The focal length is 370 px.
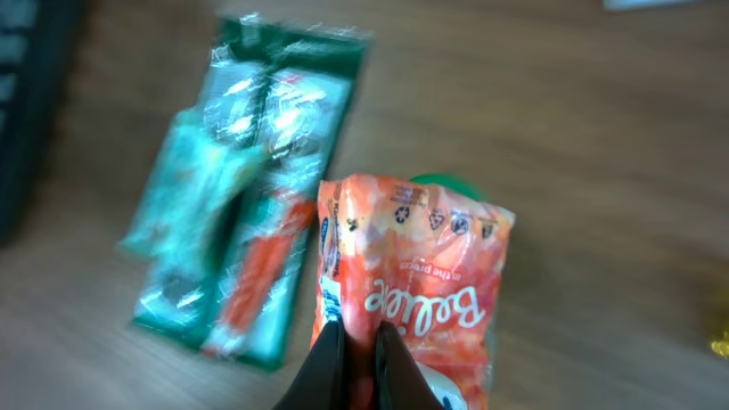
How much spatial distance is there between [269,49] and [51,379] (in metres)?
0.383

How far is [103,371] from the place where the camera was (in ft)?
1.141

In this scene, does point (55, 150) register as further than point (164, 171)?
Yes

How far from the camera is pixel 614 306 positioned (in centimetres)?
25.8

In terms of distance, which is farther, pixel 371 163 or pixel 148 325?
pixel 148 325

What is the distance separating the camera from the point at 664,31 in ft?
0.869

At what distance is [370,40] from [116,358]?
1.224 ft

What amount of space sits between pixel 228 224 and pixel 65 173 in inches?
7.97

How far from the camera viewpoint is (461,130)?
291mm

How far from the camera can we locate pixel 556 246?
0.269 m

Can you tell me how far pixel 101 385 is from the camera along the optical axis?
347mm

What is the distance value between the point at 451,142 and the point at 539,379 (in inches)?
7.35

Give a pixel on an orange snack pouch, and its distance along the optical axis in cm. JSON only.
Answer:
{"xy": [424, 273], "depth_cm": 9.8}

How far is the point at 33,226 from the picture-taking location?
1.241 ft

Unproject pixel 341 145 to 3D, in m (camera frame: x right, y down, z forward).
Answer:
(-0.016, -0.050, 0.311)

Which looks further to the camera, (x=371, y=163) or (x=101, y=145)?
(x=101, y=145)

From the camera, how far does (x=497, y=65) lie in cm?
28.9

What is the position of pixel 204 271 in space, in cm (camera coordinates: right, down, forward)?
(-13.1, 5.6, 30.8)
